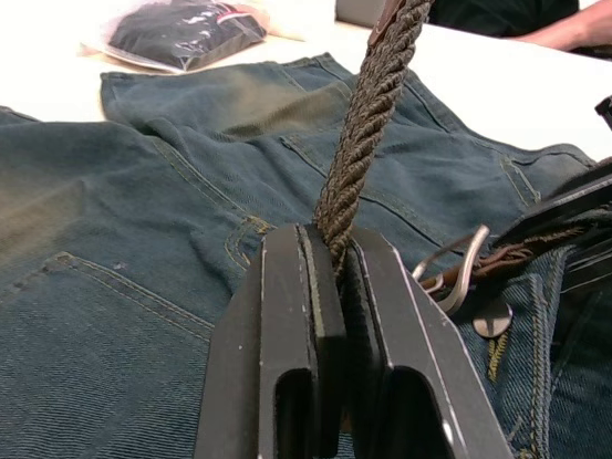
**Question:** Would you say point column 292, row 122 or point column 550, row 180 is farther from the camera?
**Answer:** Point column 292, row 122

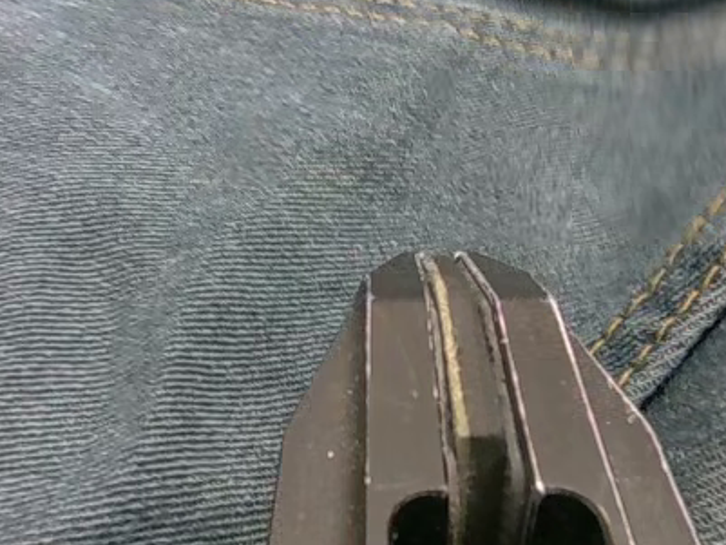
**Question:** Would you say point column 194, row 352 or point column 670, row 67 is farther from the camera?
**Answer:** Point column 670, row 67

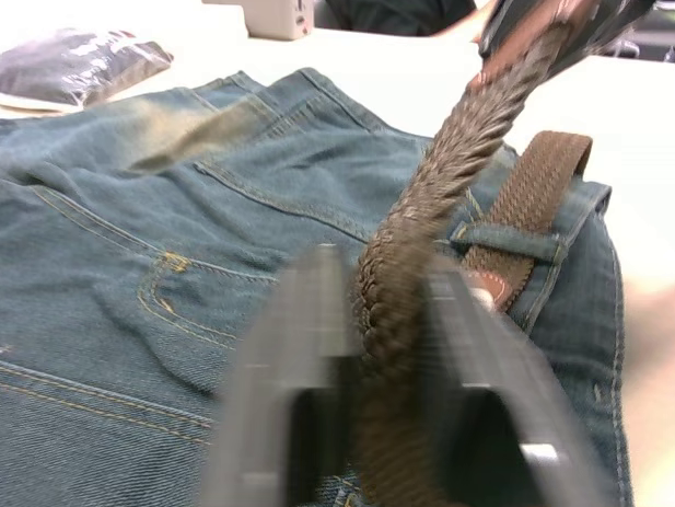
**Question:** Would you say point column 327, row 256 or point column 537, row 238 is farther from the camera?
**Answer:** Point column 537, row 238

